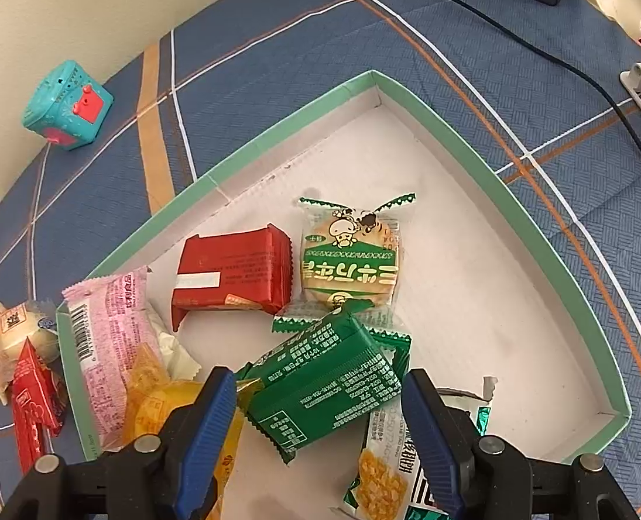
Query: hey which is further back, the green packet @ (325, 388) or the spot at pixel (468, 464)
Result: the green packet @ (325, 388)
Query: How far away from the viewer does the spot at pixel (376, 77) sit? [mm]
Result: about 193 millimeters
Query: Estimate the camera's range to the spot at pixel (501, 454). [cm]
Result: about 6.5 centimeters
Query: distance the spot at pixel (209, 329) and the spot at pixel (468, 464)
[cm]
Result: about 17.4 centimeters
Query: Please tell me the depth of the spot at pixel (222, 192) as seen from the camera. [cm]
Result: about 22.2 centimeters
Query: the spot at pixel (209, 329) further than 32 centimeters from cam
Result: no
